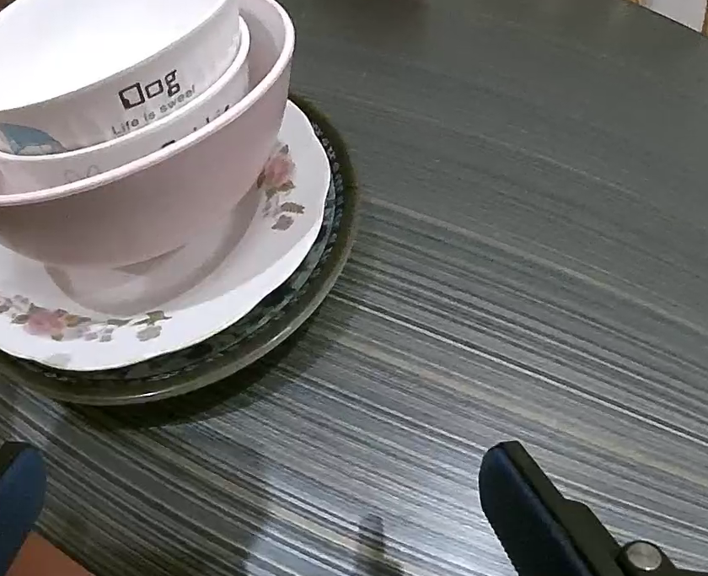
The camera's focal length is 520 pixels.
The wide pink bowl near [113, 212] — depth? Somewhere near 13 centimeters.
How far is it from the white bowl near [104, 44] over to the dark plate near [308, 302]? roughly 14 centimeters
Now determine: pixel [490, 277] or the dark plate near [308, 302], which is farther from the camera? Pixel [490, 277] is the more distant one.
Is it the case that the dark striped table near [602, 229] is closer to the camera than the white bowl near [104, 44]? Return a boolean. False
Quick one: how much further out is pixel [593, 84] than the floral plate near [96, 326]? Roughly 15 centimeters farther from the camera.
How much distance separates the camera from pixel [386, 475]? It's about 19 centimeters away.
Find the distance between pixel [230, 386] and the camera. It's about 20 centimeters away.
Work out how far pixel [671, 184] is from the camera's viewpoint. 28 centimeters or so.
